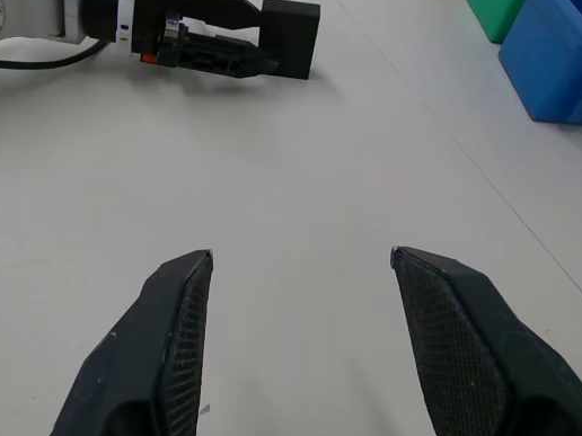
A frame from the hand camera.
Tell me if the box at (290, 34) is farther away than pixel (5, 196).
yep
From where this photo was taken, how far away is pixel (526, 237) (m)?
around 0.297 m
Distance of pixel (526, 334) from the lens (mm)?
around 68 mm
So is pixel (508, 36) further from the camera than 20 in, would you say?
nope
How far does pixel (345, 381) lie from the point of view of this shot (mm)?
around 199 mm
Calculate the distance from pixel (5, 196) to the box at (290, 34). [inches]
around 9.1 in
